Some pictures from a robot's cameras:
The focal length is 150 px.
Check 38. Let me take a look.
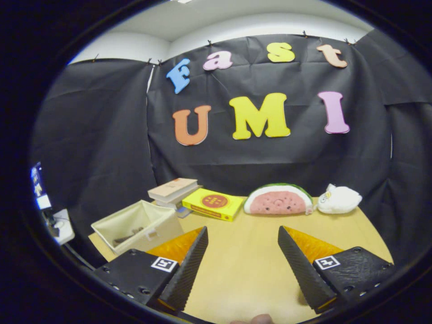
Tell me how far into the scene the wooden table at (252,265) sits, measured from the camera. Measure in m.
0.302
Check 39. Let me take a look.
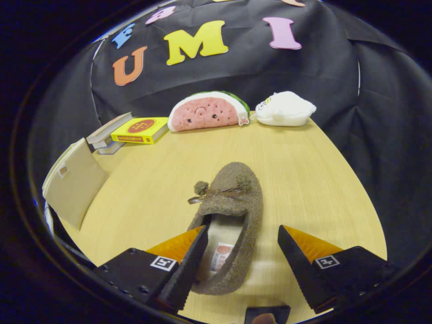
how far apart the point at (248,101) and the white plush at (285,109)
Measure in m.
0.368
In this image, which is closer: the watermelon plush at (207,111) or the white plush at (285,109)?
white plush
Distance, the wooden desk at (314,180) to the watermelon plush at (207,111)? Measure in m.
0.403
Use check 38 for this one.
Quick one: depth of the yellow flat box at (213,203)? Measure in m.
0.649
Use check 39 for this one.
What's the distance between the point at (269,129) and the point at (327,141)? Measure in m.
0.199
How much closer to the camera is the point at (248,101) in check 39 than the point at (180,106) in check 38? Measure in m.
0.374
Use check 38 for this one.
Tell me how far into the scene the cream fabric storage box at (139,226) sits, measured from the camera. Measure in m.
0.491
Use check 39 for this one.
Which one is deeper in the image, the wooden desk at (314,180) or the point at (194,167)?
point at (194,167)
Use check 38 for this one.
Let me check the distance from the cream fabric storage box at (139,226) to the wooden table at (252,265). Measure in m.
0.468
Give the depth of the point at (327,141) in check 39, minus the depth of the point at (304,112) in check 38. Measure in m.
-0.362
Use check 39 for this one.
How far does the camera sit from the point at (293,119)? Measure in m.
0.388
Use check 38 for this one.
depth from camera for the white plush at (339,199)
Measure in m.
0.408
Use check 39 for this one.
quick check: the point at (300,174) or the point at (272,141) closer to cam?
point at (300,174)
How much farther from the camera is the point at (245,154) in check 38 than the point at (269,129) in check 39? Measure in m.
0.444
